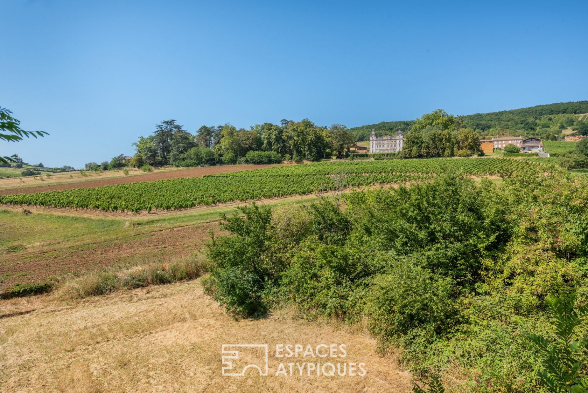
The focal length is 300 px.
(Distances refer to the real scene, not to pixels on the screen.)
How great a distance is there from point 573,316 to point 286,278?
32.2 feet

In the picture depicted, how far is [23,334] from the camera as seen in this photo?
1011 centimetres

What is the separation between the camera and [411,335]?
798 cm

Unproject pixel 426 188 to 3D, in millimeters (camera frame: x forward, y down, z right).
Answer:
(11766, -314, 5159)

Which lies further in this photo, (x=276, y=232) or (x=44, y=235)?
(x=44, y=235)

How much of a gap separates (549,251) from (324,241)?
782 centimetres

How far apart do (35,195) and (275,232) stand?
4447cm

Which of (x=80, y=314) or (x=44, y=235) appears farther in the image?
(x=44, y=235)

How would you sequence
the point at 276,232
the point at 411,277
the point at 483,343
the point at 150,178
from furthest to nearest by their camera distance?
the point at 150,178
the point at 276,232
the point at 411,277
the point at 483,343

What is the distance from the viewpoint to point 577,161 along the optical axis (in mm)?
44219

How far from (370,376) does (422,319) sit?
2131 millimetres

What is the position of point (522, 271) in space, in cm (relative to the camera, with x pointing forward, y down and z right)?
(820, 204, 620)

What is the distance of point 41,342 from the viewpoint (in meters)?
9.66

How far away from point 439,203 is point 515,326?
15.0 feet

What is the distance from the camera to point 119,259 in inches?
684

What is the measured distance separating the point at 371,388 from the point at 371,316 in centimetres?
249

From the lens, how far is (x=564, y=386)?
2793 millimetres

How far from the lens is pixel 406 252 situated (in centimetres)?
1066

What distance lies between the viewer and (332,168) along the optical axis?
6391 centimetres

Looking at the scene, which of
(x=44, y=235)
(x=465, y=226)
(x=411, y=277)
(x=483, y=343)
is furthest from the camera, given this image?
(x=44, y=235)

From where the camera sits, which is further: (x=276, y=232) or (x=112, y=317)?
(x=276, y=232)

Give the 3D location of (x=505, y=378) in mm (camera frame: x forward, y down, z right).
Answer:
(5637, 3405, 3958)

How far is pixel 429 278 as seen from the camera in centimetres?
895
